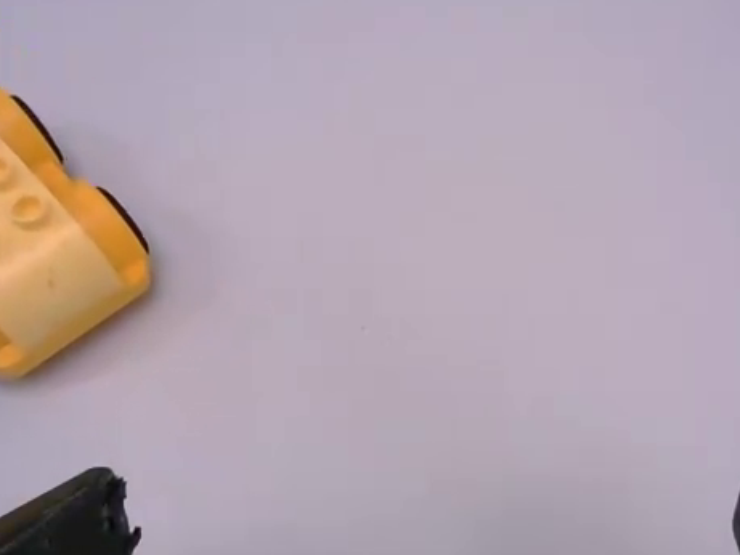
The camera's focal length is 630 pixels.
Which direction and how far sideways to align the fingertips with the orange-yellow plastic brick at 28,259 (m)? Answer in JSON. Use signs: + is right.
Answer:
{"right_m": -0.11}
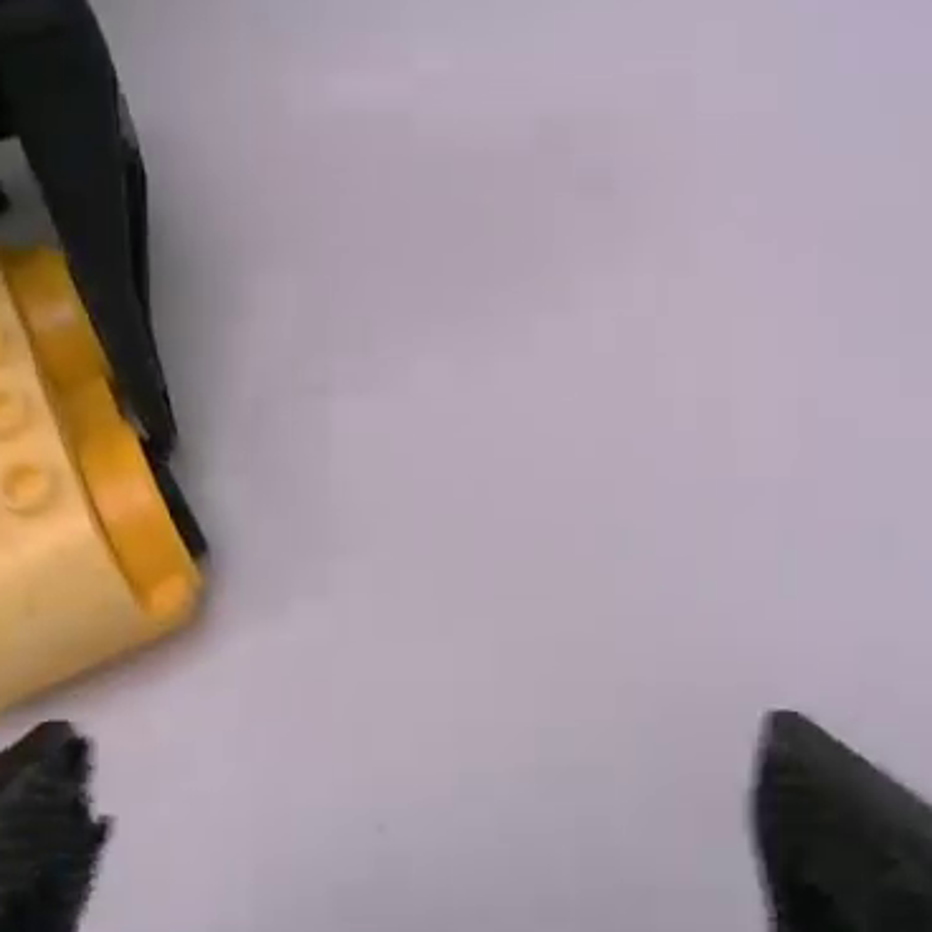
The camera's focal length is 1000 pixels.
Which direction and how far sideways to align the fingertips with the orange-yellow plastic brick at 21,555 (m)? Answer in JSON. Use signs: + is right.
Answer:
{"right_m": -0.07}
